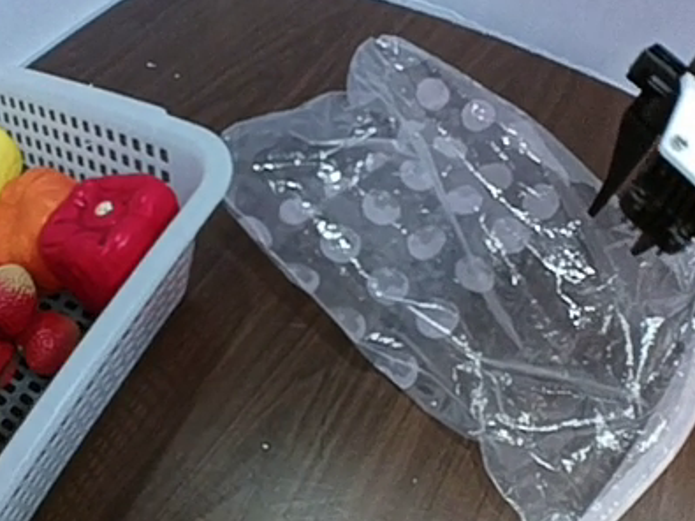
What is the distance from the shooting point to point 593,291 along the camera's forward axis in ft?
1.155

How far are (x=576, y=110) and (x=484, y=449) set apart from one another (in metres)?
0.331

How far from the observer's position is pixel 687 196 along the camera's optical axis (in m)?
0.206

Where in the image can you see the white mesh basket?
(97, 377)

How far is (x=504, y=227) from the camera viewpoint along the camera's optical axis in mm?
380

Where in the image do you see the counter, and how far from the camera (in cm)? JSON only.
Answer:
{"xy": [273, 465], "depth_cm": 30.0}

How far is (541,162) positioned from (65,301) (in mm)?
334

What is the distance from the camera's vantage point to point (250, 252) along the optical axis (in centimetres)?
38.5

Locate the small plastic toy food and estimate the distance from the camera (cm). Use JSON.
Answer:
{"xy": [106, 227], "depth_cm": 27.9}

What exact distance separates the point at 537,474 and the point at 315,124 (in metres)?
0.238

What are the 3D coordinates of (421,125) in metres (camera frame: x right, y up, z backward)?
(0.055, 0.101, -0.434)

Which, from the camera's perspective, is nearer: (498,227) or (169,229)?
(169,229)

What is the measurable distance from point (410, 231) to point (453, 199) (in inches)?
1.55

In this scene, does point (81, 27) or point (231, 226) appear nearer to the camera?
point (231, 226)

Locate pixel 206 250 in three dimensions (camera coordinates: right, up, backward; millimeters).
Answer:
(-93, 7, -385)

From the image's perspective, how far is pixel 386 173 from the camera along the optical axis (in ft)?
1.345

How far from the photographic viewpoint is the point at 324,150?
0.344m

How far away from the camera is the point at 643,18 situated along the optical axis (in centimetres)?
50.4

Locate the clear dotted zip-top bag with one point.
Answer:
(484,271)

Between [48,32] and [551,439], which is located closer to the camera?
[551,439]

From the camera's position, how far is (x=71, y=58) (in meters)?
0.524
